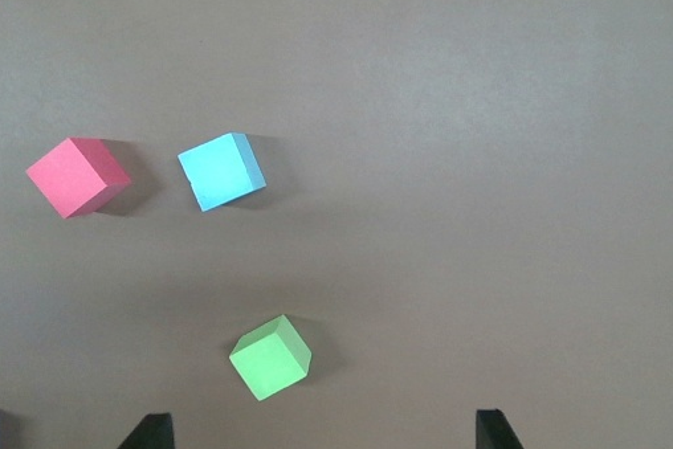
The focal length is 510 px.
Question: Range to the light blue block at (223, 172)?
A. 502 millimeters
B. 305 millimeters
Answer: A

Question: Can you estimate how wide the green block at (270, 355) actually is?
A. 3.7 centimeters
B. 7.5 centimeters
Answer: B

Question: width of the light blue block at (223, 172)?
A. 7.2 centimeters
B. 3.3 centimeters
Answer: A

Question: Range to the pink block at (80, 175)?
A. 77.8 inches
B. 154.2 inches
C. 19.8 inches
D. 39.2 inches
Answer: C

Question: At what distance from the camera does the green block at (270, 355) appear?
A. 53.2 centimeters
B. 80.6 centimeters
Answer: A

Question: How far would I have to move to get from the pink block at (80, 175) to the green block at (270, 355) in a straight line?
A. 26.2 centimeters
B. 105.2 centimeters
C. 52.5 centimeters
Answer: A

